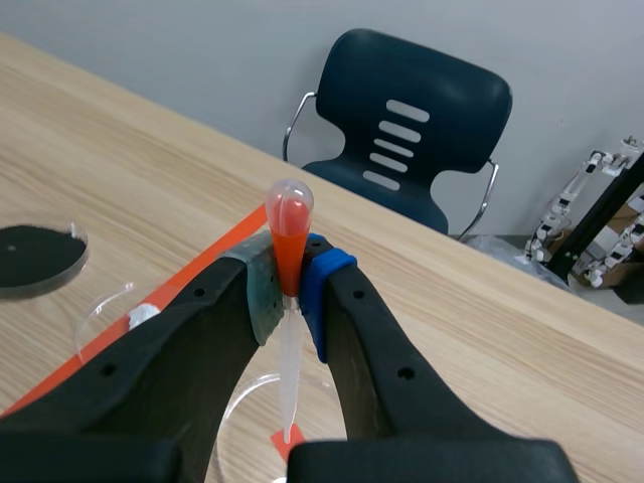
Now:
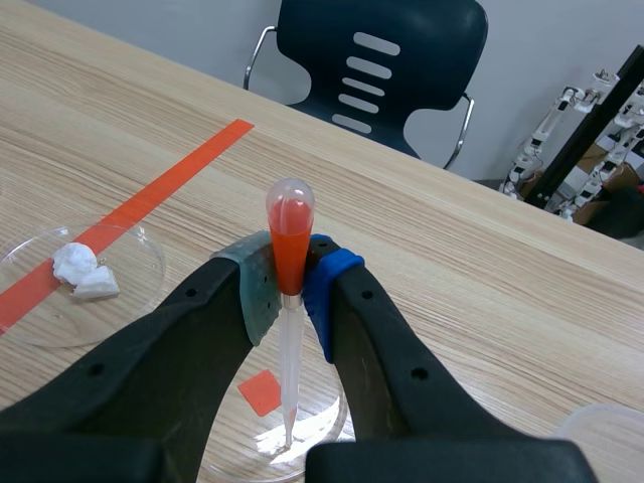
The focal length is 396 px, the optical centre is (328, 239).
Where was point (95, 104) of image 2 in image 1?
[162, 176]
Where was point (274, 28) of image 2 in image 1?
[314, 94]
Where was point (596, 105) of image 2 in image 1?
[624, 169]
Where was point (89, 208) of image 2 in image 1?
[156, 272]
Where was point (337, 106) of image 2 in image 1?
[368, 163]
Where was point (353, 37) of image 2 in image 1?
[386, 104]
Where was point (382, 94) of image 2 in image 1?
[411, 155]
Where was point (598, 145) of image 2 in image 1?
[629, 206]
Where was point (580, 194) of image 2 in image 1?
[610, 255]
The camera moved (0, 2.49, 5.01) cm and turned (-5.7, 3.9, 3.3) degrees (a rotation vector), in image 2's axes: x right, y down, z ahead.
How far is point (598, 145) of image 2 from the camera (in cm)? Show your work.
In image 1: (629, 206)
Lens distortion: small
With the camera's turn undone = (629, 206) rotated by (5.7, -3.9, -3.3) degrees = (589, 152)
Disparity in x = 589 - 598 = -9 px, too small to triangulate
Depth ≈ 175.4 cm
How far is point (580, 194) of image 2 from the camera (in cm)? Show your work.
In image 1: (610, 255)
Lens distortion: small
With the camera's turn undone = (610, 255) rotated by (5.7, -3.9, -3.3) degrees = (571, 201)
Disparity in x = 571 - 580 = -9 px, too small to triangulate
Depth ≈ 158.4 cm
